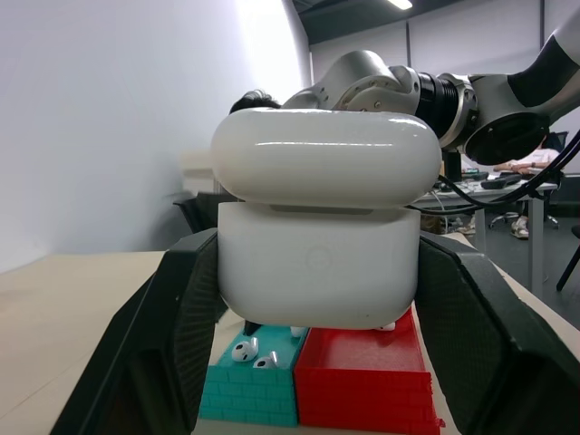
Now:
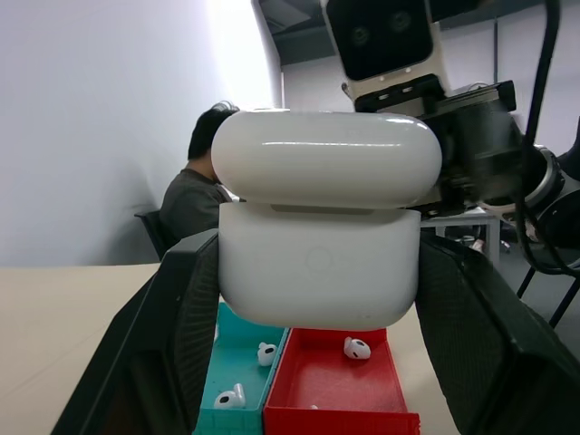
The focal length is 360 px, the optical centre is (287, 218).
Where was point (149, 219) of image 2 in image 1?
[186, 207]
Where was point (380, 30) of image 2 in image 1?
moved
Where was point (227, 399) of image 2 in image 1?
[264, 363]
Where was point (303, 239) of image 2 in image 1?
moved
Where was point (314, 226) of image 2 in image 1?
moved
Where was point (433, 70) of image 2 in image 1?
moved
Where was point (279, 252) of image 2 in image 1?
moved
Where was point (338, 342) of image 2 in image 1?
hidden
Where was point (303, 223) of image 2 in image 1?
moved
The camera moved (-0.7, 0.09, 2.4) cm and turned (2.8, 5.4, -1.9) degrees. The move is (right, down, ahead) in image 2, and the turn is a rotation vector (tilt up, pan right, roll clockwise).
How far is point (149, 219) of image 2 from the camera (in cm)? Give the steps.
In image 1: (186, 207)
Lens distortion: small
With the camera's turn undone = (186, 207) rotated by (-2.8, -5.4, 1.9) degrees = (149, 221)
Shift in y = 221 - 219 = 2 px, too small to triangulate
Depth by eye ≈ 108.3 cm
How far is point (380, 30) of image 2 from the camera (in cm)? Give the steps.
In image 1: it moved, so can't triangulate
Depth by eye ≈ 14.5 cm
